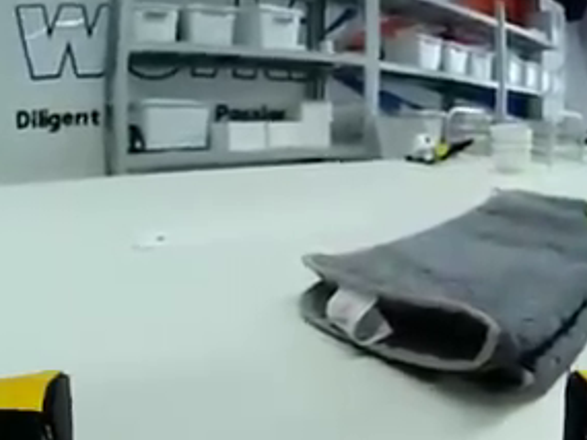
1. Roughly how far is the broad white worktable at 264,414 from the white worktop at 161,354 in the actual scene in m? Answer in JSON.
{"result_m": 0.08}
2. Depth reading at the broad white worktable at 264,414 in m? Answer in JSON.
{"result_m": 0.18}
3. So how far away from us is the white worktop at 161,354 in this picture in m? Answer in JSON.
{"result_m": 0.22}
